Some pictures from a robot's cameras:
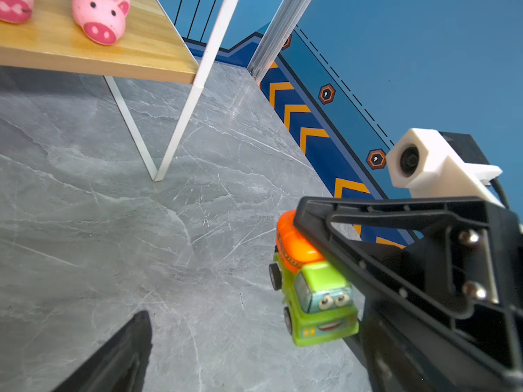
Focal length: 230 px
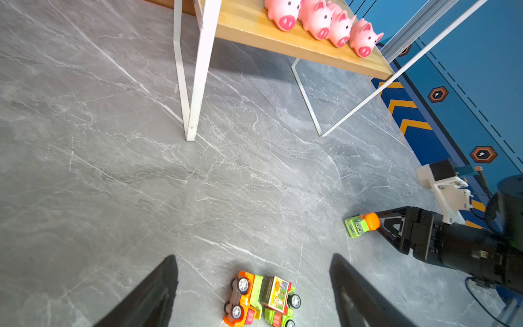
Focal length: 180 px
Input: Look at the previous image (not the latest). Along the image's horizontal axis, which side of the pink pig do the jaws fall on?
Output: right
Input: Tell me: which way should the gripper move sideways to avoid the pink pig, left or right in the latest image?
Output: left
